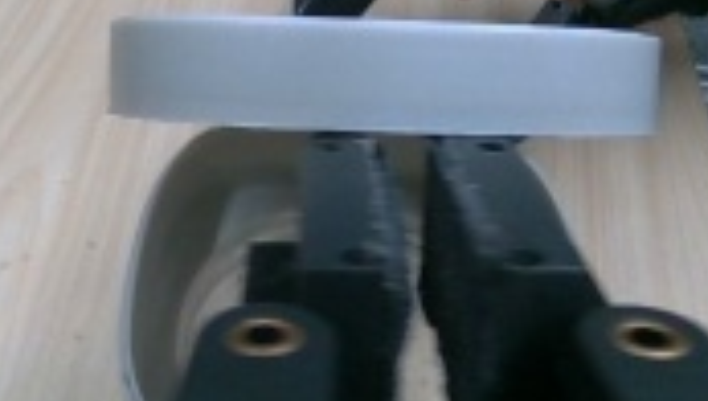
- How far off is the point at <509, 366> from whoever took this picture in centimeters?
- 7.8 centimeters
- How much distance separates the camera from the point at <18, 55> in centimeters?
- 33.6 centimeters
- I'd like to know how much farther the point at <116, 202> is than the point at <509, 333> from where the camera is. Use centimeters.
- 21.0 centimeters
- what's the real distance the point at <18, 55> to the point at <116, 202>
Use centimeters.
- 9.0 centimeters
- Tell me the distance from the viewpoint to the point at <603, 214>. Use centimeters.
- 30.0 centimeters
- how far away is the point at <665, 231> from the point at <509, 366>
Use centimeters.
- 23.6 centimeters
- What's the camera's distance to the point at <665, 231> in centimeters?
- 29.7 centimeters
